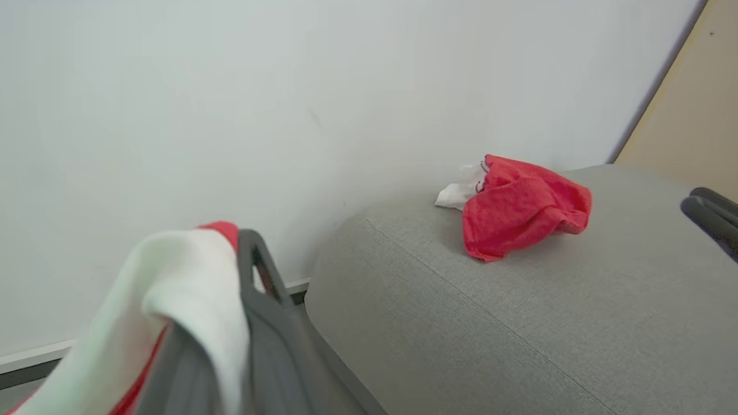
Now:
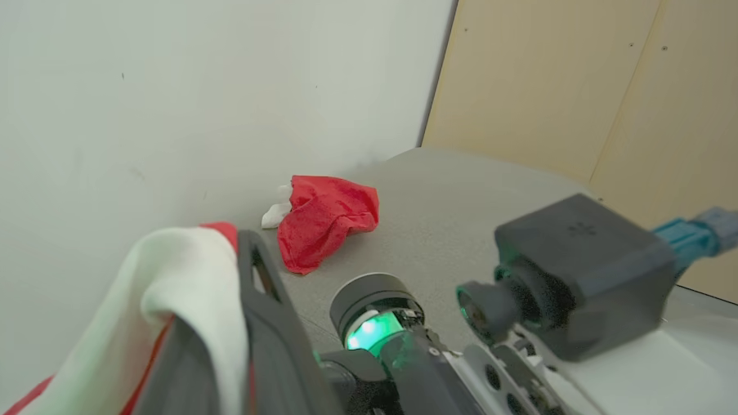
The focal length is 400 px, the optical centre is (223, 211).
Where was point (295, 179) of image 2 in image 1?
[491, 158]
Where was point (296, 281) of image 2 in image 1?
[475, 267]
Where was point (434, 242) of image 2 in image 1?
[650, 266]
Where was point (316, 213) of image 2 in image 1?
[519, 197]
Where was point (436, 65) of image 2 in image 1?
[658, 74]
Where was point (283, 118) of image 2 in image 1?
[471, 96]
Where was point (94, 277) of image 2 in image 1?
[247, 215]
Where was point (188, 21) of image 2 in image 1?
out of view
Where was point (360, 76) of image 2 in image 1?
[570, 66]
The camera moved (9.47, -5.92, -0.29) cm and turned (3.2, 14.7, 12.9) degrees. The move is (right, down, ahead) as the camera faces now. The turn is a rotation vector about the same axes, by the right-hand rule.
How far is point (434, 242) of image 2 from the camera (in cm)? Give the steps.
Same point in image 1: (650, 266)
Lens distortion: too large to triangulate
Estimated depth ≈ 65.8 cm
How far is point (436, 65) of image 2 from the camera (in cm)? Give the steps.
Same point in image 1: (658, 74)
Lens distortion: too large to triangulate
Estimated depth ≈ 157.6 cm
